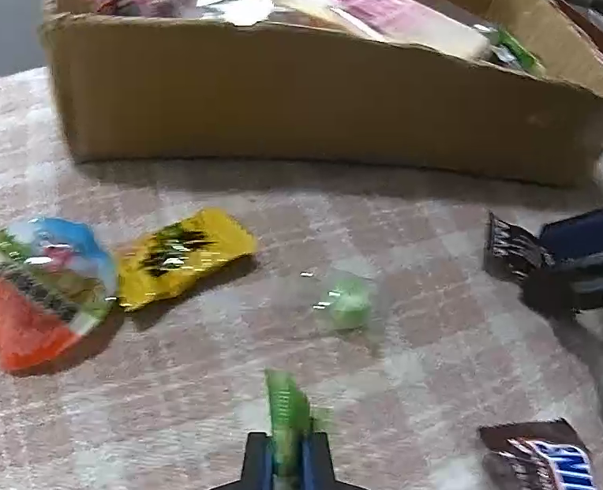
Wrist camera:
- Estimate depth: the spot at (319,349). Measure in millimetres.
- About 147 mm.
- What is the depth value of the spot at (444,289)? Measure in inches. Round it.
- About 7 in from the camera.
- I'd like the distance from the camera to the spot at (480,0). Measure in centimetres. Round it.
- 30 cm or so.
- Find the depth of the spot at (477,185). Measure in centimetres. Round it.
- 21 cm, roughly.
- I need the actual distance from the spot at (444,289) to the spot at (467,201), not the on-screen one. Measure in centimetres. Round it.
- Straight line: 5 cm.
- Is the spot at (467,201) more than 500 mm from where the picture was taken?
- No
